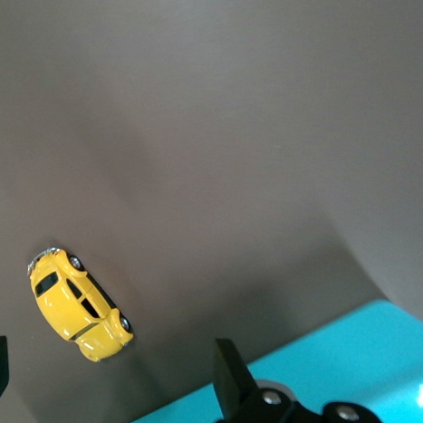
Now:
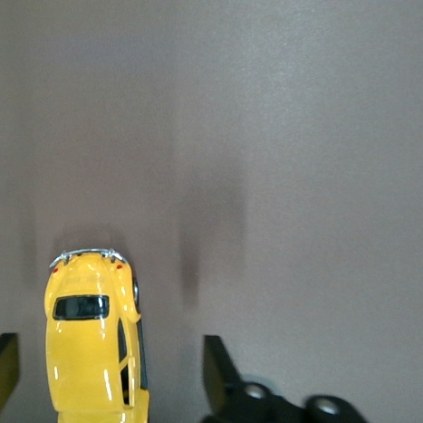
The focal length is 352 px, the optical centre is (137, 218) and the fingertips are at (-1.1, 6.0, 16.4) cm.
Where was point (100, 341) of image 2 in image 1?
[63, 294]
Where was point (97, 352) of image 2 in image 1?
[66, 303]
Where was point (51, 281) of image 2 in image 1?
[30, 281]
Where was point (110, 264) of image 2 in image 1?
[52, 255]
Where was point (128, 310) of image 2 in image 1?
[71, 275]
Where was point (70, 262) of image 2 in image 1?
[35, 266]
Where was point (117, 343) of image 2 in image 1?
[73, 294]
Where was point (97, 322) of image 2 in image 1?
[56, 286]
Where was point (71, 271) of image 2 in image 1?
[36, 270]
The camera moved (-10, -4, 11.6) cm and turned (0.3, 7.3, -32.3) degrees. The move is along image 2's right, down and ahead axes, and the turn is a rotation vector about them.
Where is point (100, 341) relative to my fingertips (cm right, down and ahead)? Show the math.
Same point in image 1: (63, 294)
Lens distortion: small
Corrected for the turn = (63, 294) rotated by (-0.3, -7.3, 32.3) degrees = (-15, 233)
Parallax in x = -15 − 100 = -115 px
Pixels from centre = -15 − 137 = -152 px
Depth = (focal length × move right − pixels from centre × move ahead) ÷ parallax = (352 × (-10) − (-152) × 11.6) ÷ (-115) = (-3520 − (-1763.2)) ÷ (-115) = -1756.8 ÷ (-115) = 15.3 cm
Right of the camera = (x − centre x) × depth ÷ focal length = (100 − 137) × 15.3 ÷ 352 = -1.6 cm
Down from the camera = (y − centre y) × depth ÷ focal length = (341 − 218) × 15.3 ÷ 352 = 5.3 cm
Offset = (right, down, depth) − fingertips = (-1.6, 5.3, 15.3) − (-1.1, 6.0, 16.4) = (-0.5, -0.7, -1.1) cm
Would closing now pinch that exact spot? yes
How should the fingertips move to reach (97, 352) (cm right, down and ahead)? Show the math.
Same point in image 1: (66, 303)
Lens distortion: small
Corrected for the turn = (66, 303) rotated by (-0.3, -7.3, 32.3) degrees = (-17, 242)
Parallax in x = -17 − 97 = -114 px
Pixels from centre = -17 − 137 = -154 px
Depth = (focal length × move right − pixels from centre × move ahead) ÷ parallax = (352 × (-10) − (-154) × 11.6) ÷ (-114) = (-3520 − (-1786.4)) ÷ (-114) = -1733.6 ÷ (-114) = 15.2 cm
Right of the camera = (x − centre x) × depth ÷ focal length = (97 − 137) × 15.2 ÷ 352 = -1.7 cm
Down from the camera = (y − centre y) × depth ÷ focal length = (352 − 218) × 15.2 ÷ 352 = 5.8 cm
Offset = (right, down, depth) − fingertips = (-1.7, 5.8, 15.2) − (-1.1, 6.0, 16.4) = (-0.6, -0.2, -1.2) cm
Would closing now pinch that exact spot? yes
